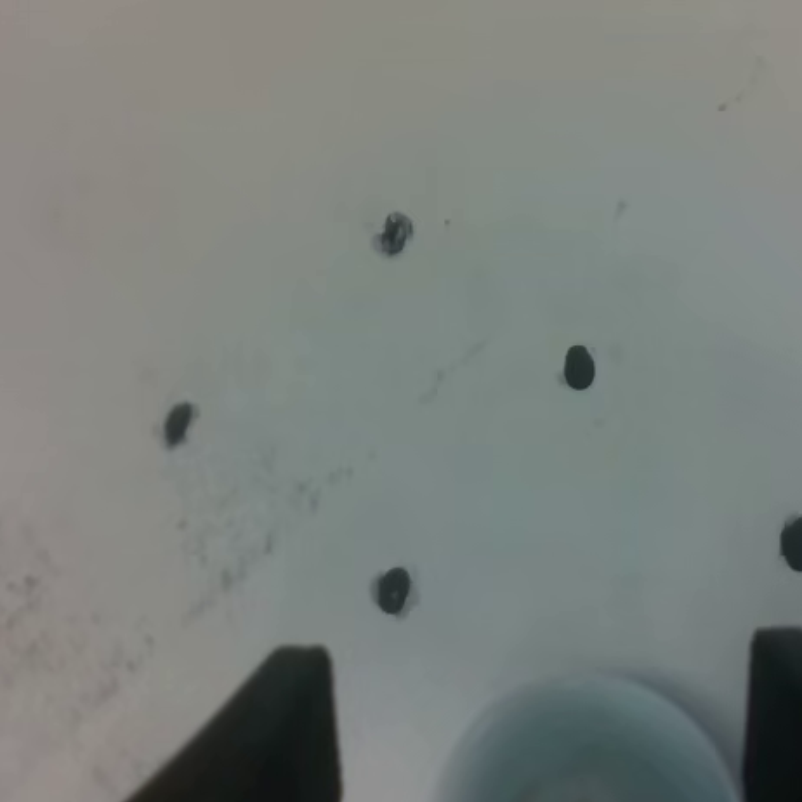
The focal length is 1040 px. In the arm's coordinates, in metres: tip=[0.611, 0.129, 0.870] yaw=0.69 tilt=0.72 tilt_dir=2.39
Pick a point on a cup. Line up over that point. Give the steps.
Cup: pixel (589, 764)
Going straight down, the gripper lands at: (565, 728)
Offset right in the picture ≈ 0.003 m
Offset up in the picture ≈ -0.007 m
Picture right, in the arm's axes = (cos(yaw), sin(yaw)) = (cos(0.69), sin(0.69)) = (0.771, 0.637)
Picture up, in the arm's axes = (-sin(yaw), cos(yaw)) = (-0.637, 0.771)
Move = offset right × picture right + offset up × picture up = 0.003 × (0.771, 0.637) + (-0.007) × (-0.637, 0.771) = (0.007, -0.003) m
Goal = tip + move = (0.611, 0.129) + (0.007, -0.003) = (0.618, 0.126) m
Distance to move = √(0.007² + (-0.003)²) = 0.008 m
Lined up already (within 0.02 m)? 0.008 < 0.02, so yes
